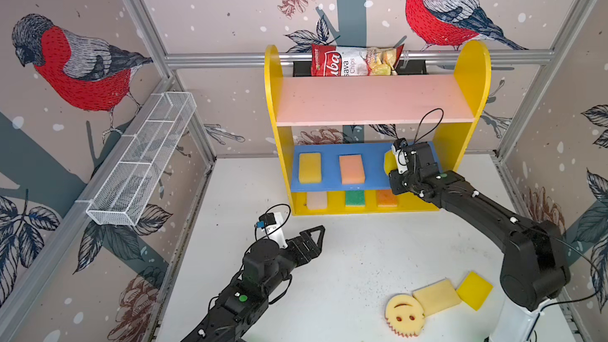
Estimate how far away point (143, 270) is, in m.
0.868
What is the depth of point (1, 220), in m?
0.519
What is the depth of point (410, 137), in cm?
121.8
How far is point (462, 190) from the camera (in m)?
0.629
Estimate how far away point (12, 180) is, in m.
0.533
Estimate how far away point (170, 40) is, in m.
0.916
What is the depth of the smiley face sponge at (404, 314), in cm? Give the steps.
Physical size: about 10.2 cm
Edges: (391, 328), (418, 301)
Size in pixels = sqrt((418 - 391)^2 + (328 - 301)^2) = 38 px
Focal length: about 310 px
Distance from the camera = focal length * physical size / size in pixels = 310 * 10.2 / 38 = 83.2 cm
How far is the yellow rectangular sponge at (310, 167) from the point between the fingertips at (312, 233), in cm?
25.7
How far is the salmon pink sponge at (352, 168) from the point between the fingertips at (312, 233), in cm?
27.1
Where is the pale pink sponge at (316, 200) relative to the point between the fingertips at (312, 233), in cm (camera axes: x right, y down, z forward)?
-0.9, -6.9, 25.4
